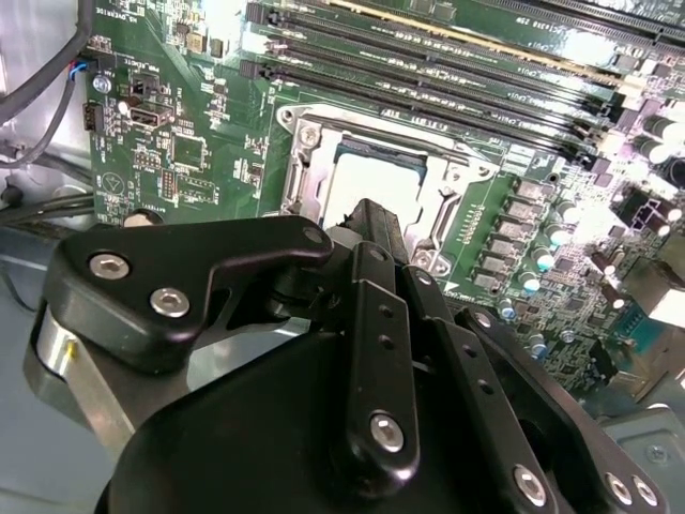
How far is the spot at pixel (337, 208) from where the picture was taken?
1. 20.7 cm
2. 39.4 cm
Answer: 1
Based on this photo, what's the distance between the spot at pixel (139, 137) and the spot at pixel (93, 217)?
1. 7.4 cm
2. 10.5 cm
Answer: 1
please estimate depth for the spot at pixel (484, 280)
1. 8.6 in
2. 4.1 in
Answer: 1
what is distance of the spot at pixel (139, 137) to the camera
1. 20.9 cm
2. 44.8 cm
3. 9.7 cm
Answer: 1
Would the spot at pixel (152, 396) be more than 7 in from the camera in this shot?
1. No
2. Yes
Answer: 1
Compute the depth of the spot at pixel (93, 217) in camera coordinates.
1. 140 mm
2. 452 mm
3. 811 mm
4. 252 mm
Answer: 4
